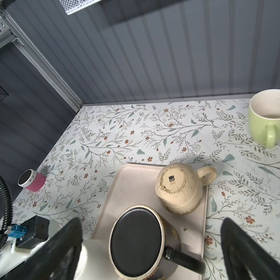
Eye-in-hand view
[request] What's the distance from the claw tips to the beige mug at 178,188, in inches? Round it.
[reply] roughly 8 in
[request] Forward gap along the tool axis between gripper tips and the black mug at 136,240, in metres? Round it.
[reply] roughly 0.09 m
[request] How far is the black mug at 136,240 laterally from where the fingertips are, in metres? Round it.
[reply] 0.03 m left
